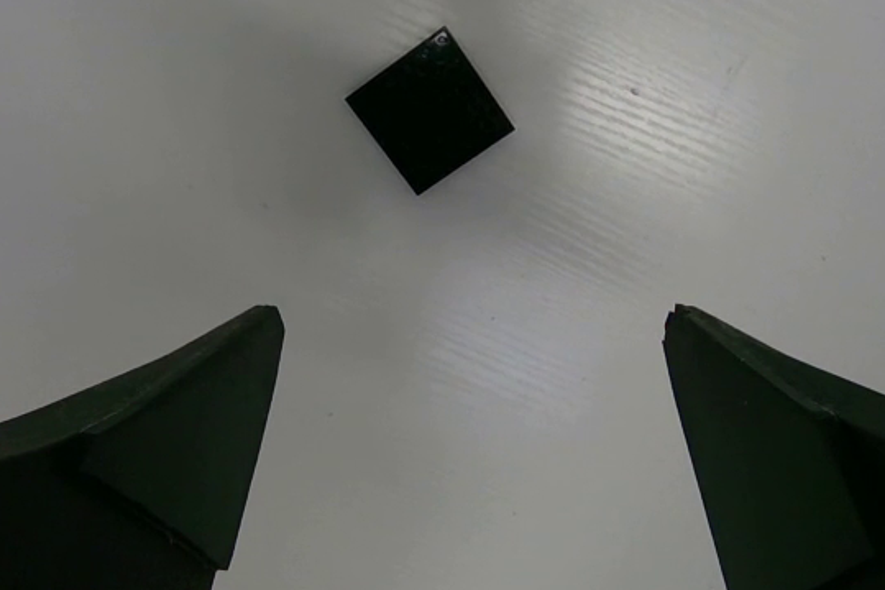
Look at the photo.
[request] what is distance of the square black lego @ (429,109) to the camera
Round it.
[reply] roughly 0.25m
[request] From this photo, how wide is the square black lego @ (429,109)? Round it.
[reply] roughly 0.05m
